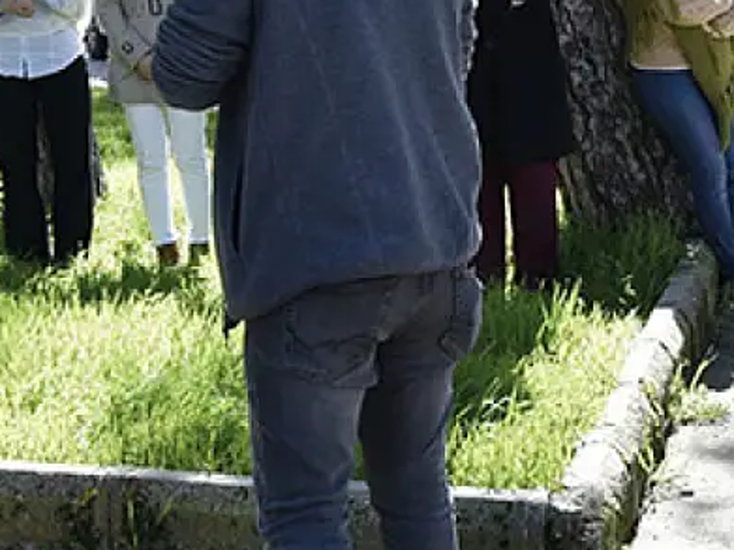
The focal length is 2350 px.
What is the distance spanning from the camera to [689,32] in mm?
9678

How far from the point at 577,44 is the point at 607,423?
11.6ft

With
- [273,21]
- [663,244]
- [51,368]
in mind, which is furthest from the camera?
[663,244]

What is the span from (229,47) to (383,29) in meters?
0.28

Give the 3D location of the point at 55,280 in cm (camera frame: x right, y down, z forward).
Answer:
(-125, 2, 951)

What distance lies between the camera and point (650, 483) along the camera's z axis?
688 centimetres

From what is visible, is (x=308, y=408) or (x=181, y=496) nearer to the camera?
(x=308, y=408)

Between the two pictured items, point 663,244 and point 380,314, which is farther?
point 663,244

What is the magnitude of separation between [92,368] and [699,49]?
3283 millimetres

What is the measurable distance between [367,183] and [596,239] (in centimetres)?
567

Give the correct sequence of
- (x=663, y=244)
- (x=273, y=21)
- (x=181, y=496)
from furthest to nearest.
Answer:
1. (x=663, y=244)
2. (x=181, y=496)
3. (x=273, y=21)

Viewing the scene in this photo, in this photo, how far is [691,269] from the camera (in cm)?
931

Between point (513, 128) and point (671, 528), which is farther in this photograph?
point (513, 128)

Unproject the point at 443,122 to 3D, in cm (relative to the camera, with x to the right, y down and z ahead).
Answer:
(14, -29, 441)

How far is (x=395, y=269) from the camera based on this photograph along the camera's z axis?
426 centimetres

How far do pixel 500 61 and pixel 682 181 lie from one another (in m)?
1.70

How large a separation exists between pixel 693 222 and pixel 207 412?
3721 mm

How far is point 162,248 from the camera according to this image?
400 inches

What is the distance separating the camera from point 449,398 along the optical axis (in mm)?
4565

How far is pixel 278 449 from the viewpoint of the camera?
4339 millimetres

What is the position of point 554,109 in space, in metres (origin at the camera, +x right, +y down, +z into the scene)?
(0.72, -0.63, 8.95)

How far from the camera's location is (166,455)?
6.64m

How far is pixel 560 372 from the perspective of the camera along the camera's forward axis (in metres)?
7.37
